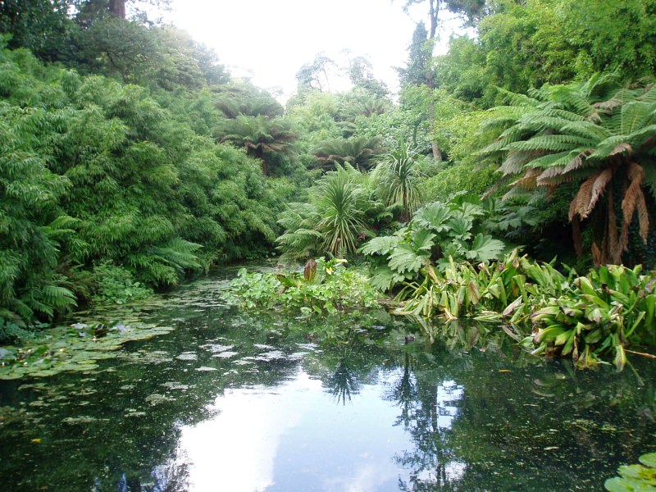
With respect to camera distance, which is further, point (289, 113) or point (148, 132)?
point (289, 113)

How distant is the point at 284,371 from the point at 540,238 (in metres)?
4.43

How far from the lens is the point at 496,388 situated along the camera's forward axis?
2879 mm

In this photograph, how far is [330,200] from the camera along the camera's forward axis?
941 centimetres

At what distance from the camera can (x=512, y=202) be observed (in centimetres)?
687

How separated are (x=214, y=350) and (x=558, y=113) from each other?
4.30 metres

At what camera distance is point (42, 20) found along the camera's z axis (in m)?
10.5

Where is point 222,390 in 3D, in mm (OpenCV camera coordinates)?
(-664, 912, 2945)

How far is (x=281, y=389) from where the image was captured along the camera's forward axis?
117 inches

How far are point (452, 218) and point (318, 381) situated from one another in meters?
3.76

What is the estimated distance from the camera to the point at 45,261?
14.3 feet

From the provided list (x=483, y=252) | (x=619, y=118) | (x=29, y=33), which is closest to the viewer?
(x=619, y=118)

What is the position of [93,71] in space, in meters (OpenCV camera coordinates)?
(-5.64, -4.19, 11.23)

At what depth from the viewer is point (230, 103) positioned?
16.2 m

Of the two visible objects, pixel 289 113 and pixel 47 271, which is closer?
pixel 47 271

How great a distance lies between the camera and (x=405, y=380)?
3.11 m

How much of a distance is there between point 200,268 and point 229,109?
28.3 ft

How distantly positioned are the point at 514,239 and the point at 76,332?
5493mm

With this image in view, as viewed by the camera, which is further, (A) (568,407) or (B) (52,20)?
(B) (52,20)

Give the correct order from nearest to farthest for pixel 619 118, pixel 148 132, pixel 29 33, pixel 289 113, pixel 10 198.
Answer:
pixel 10 198, pixel 619 118, pixel 148 132, pixel 29 33, pixel 289 113

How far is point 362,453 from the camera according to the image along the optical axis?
2.15 metres

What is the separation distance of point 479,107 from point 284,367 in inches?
297

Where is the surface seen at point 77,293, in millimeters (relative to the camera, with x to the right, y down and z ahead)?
(-2988, 572, 5578)
